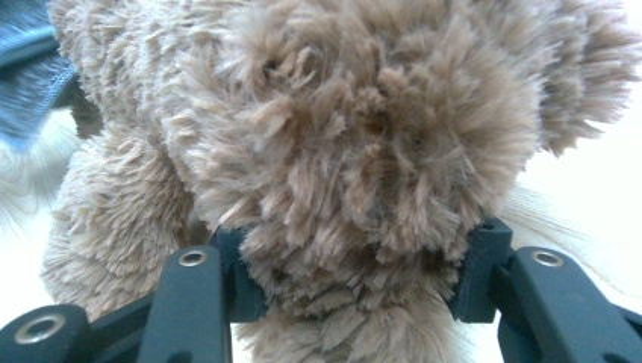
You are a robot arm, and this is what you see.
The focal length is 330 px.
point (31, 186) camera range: 276mm
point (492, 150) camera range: 65mm
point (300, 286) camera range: 76mm
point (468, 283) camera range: 75mm
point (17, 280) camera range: 195mm
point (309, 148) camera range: 65mm
